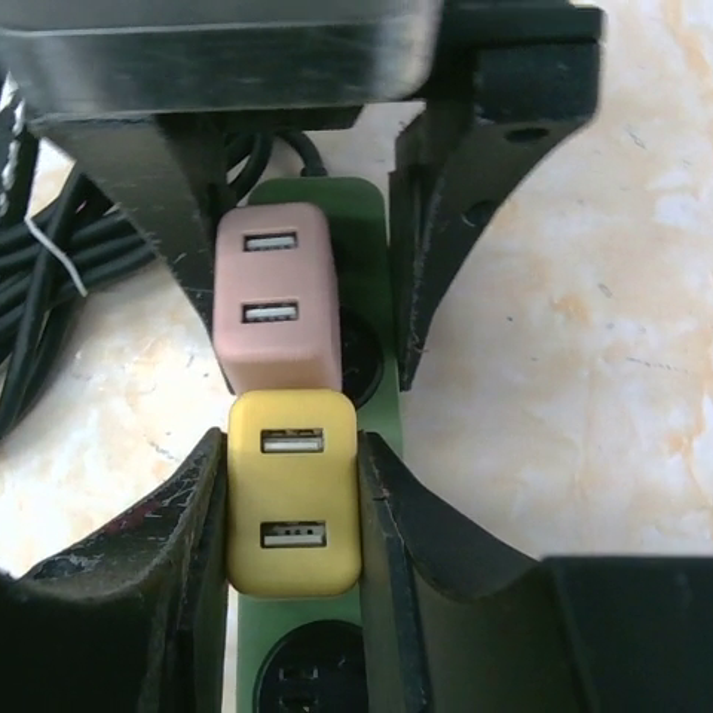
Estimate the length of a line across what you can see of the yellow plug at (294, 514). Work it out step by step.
True span ≈ 3.9 cm
Edges: (294, 391), (294, 597)
Apparent span = 597 − 391 = 206 px
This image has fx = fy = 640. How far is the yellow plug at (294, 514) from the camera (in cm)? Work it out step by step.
Distance from the camera = focal length × true span ÷ apparent span = 640 × 3.9 ÷ 206 = 12.1 cm
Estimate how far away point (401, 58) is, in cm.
5.8
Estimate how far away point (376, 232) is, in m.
0.198
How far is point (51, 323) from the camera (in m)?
0.234
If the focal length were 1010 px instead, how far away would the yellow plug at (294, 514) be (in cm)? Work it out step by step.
Distance from the camera = focal length × true span ÷ apparent span = 1010 × 3.9 ÷ 206 = 19.1 cm
